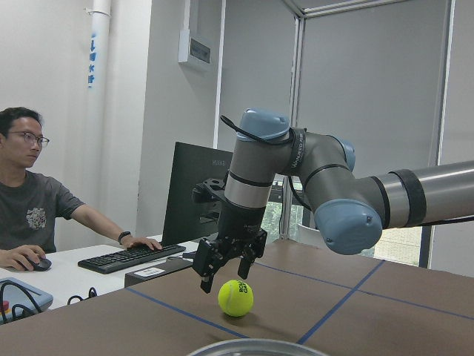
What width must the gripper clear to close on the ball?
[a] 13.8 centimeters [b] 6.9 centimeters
[b] 6.9 centimeters
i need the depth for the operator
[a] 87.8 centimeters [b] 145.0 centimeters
[b] 145.0 centimeters
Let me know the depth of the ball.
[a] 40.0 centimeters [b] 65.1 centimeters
[b] 65.1 centimeters
